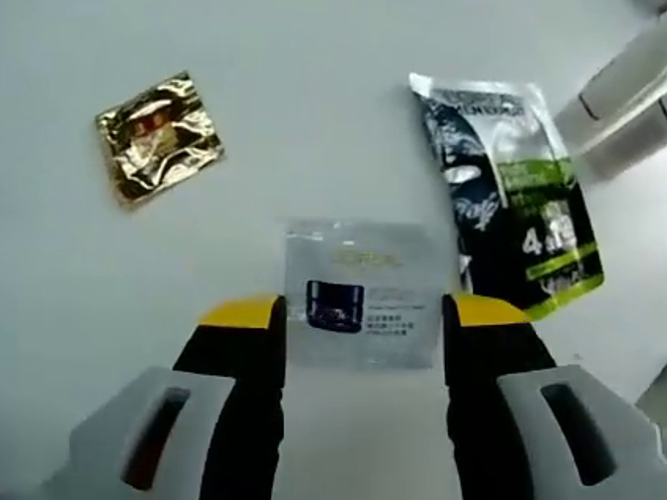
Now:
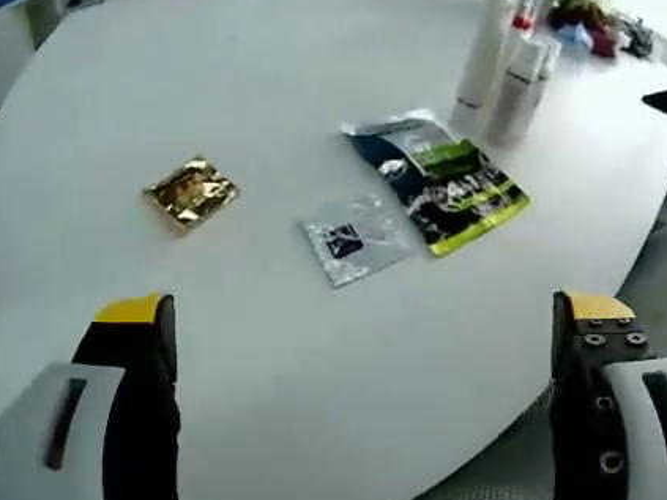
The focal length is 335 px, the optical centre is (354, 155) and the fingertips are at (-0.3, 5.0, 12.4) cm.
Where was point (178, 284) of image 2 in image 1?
[103, 287]
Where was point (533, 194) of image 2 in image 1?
[611, 270]
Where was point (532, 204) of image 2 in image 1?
[604, 283]
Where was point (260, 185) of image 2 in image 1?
[258, 147]
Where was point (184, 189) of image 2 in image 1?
[147, 129]
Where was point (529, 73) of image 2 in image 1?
out of view
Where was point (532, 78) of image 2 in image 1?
out of view
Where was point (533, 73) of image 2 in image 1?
out of view
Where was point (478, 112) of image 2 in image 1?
[595, 124]
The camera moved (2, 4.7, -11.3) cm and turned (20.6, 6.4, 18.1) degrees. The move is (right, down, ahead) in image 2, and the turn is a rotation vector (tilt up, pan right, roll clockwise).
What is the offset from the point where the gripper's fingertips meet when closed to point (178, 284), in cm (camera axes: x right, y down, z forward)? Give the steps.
Match in image 1: (103, 287)
Lens distortion: too large to triangulate
Depth by eye ~ 18.2 cm
Right of the camera ~ -11.3 cm
Down from the camera ~ 8.3 cm
Offset = (right, down, depth) - fingertips = (-11.3, 8.3, 18.2) - (-0.3, 5.0, 12.4) = (-11.0, 3.3, 5.8) cm
Between the fingers? no
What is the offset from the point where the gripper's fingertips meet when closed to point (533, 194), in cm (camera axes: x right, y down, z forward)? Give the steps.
Match in image 1: (611, 270)
Lens distortion: significant, but it mostly cancels in the depth
Without the rotation = (611, 270) rotated by (-20.6, -6.4, -18.1) degrees = (633, 315)
Disparity in y = 315 - 194 = 121 px
Pixels from centre = 315 - 155 = 160 px
Depth = (focal length * move down - pixels from centre * move ahead) / disparity = (335 * 4.7 - 160 * (-11.3)) / 121 = (1574.5 - (-1808)) / 121 = 3382.5 / 121 = 28.0 cm
Right of the camera ~ 16.8 cm
Down from the camera ~ 3.7 cm
Offset = (right, down, depth) - fingertips = (16.8, 3.7, 28.0) - (-0.3, 5.0, 12.4) = (17.1, -1.3, 15.6) cm
Between the fingers? no
